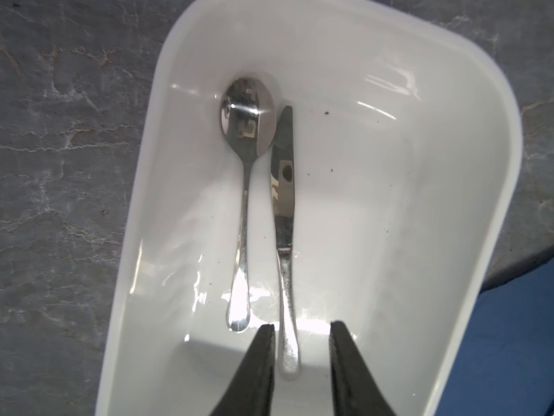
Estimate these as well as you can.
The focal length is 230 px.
**Question:** right shift needed to reach the round-bowled spoon located at (245, 201)? Return JSON.
**Answer:** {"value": false}

**Question:** How far left or right should I steer the arm to line up with the knife located at (283, 201) in centimetres? Return JSON. Positive means right.
**Answer:** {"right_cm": -0.8}

**Question:** How deep is the knife located at (283, 201) relative to the fingertips, in the gripper's pointing direction in centimetres? Return JSON.
**Answer:** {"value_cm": 8.8}

